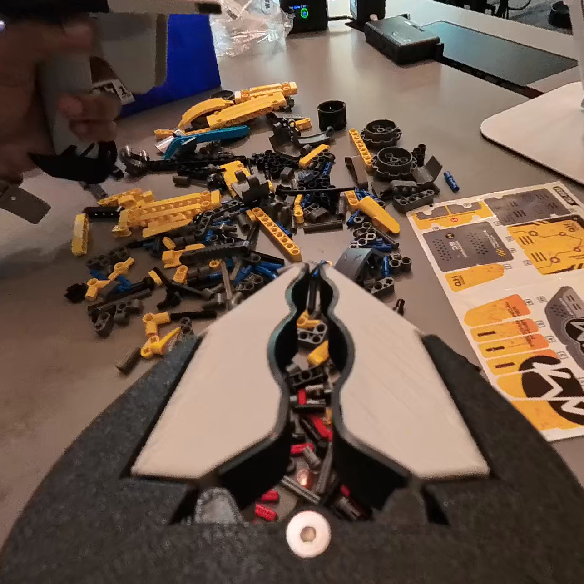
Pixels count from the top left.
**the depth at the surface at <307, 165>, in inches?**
Looks like 13.7 in.

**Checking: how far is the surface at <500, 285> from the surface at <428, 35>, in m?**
Close to 0.421 m.

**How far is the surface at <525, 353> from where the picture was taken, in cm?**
The depth is 19.4 cm.

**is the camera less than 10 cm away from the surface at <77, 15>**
no

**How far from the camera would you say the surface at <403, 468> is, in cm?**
Depth: 6.2 cm.

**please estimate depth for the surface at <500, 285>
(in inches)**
8.9 in.

